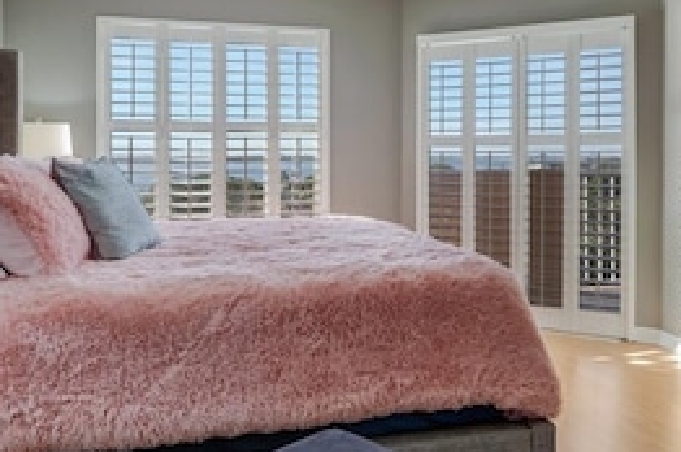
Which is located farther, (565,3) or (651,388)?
(565,3)

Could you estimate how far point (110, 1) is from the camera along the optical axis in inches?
184

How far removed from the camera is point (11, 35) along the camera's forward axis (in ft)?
15.0

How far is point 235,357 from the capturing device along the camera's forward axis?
1834 mm

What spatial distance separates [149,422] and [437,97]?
380 cm

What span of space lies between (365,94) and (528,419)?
3.50 m

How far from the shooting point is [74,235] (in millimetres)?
2390

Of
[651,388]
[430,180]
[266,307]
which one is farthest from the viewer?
[430,180]

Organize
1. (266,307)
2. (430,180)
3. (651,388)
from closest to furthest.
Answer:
(266,307)
(651,388)
(430,180)

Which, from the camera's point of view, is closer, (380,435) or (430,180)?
(380,435)

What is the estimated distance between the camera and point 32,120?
467 centimetres

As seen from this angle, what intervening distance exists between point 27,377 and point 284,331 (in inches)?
23.8

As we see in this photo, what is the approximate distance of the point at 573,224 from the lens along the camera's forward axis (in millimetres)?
4648

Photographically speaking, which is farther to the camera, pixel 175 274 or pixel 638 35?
pixel 638 35

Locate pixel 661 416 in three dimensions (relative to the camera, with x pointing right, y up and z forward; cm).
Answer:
(144, -84, 310)

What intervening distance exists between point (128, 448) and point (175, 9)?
3.66 metres

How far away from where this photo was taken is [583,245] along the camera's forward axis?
15.2 feet

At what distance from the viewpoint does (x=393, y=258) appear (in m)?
2.28

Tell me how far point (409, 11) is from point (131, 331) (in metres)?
3.99

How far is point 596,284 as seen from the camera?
15.0ft

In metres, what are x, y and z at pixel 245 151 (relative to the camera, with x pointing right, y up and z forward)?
(-0.64, 0.53, 5.02)

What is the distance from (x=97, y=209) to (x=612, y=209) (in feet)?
10.7

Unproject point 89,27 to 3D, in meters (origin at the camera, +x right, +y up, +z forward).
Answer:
(-1.60, 1.30, 4.66)
